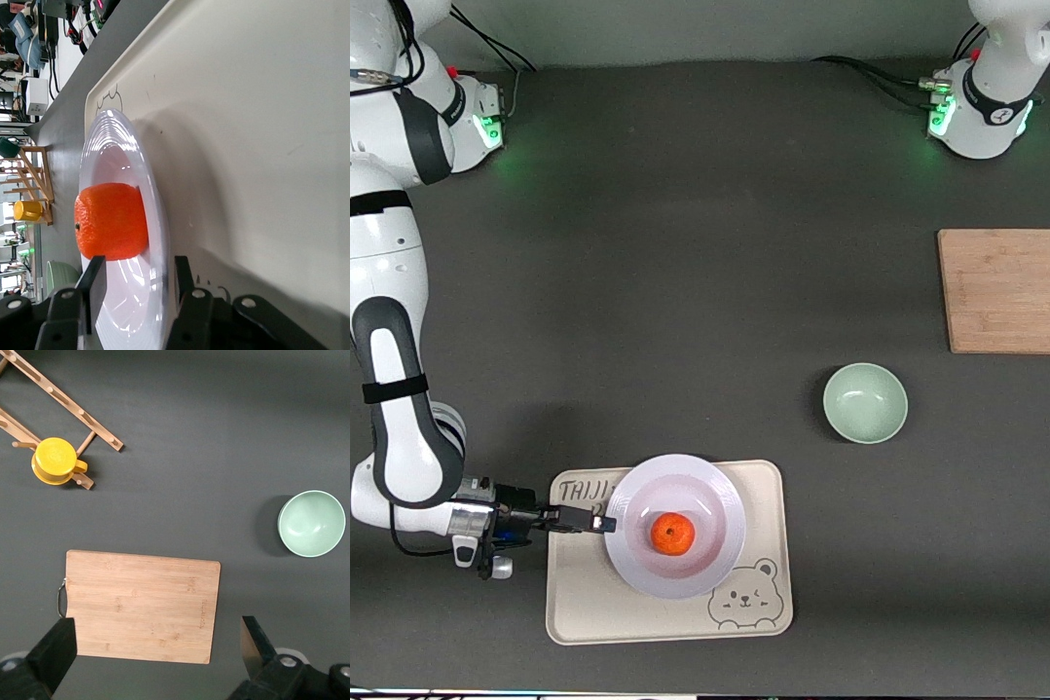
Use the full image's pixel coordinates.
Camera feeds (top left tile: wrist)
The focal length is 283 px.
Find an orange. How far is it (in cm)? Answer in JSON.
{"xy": [111, 222], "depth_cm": 20.7}
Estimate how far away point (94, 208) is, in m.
0.21
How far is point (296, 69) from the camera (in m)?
0.11
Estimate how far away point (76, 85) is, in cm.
51.3
